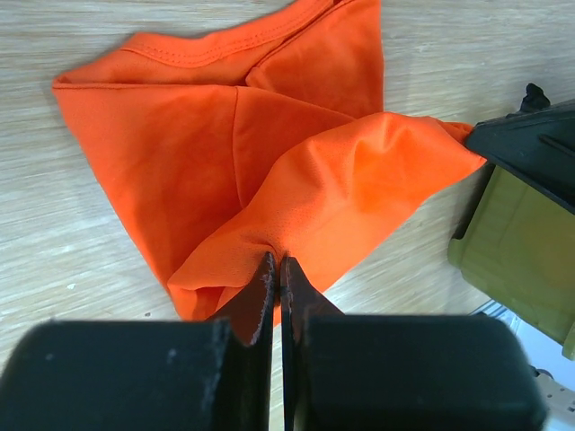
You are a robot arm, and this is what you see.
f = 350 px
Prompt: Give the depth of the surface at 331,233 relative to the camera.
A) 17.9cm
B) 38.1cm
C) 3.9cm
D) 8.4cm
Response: A

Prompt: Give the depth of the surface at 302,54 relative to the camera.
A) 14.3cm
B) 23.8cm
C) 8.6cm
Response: B

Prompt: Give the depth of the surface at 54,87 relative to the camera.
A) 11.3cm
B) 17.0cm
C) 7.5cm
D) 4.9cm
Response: B

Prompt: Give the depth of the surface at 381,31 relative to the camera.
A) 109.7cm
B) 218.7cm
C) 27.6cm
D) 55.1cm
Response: C

